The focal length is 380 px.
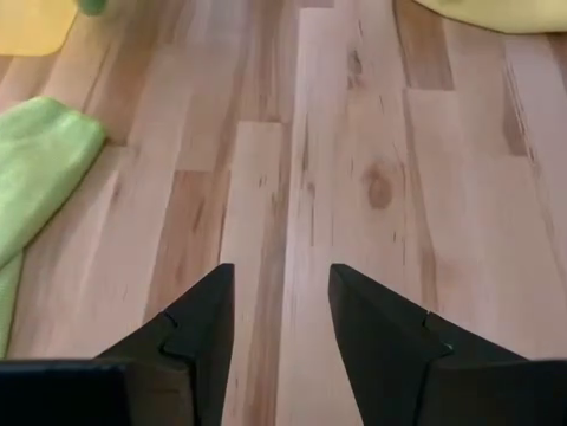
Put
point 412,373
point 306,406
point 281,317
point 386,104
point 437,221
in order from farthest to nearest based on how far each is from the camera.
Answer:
point 386,104 → point 437,221 → point 281,317 → point 306,406 → point 412,373

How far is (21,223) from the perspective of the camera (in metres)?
0.249

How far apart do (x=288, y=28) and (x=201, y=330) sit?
1.165ft

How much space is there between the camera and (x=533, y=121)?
31.6cm

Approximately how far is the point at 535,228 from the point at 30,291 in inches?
13.58

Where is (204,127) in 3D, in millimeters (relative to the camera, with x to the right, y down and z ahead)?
(-64, -70, 308)

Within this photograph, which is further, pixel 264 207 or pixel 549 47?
pixel 549 47

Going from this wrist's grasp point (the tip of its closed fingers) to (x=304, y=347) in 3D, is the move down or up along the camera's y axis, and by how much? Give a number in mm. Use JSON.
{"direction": "down", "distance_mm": 61}

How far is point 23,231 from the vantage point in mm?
248

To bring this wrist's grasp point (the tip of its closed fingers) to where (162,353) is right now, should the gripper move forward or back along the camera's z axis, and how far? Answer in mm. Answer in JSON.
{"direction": "back", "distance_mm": 52}

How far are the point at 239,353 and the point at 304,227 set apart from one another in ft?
0.308

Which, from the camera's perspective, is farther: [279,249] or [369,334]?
[279,249]

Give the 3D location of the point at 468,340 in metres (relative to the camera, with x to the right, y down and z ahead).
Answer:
(0.031, 0.021, 0.067)

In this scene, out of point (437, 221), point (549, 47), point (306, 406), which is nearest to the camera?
point (306, 406)

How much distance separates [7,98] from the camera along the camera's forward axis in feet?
1.041

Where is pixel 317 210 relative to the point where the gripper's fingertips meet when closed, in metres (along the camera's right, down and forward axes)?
(0.022, -0.022, 0.166)

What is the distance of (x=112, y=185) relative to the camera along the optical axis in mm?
281

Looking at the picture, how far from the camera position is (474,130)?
12.24 inches

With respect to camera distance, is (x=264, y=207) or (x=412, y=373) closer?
(x=412, y=373)

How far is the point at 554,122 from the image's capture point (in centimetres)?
31.5

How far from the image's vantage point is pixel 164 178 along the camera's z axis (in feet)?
0.935

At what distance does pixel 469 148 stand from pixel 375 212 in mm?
95

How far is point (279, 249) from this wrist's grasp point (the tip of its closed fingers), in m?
0.152

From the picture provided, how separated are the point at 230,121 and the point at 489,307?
22.6 cm

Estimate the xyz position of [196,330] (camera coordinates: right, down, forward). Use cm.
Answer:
(-1.5, 2.1, 6.6)

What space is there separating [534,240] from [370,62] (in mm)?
192

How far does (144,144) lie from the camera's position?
29.8cm
